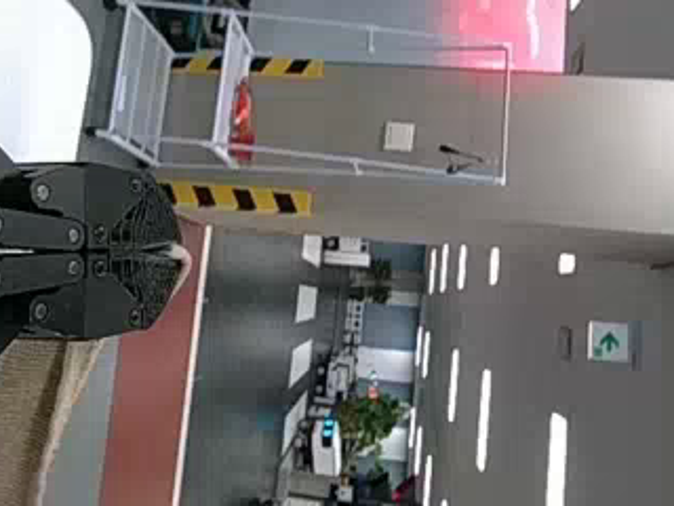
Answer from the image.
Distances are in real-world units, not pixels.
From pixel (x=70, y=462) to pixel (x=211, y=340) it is 1.56 metres.
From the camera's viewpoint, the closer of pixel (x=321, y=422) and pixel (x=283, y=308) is pixel (x=283, y=308).
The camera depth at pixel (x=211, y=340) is 3.32 metres.
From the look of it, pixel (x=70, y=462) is 1.78 metres from the camera.
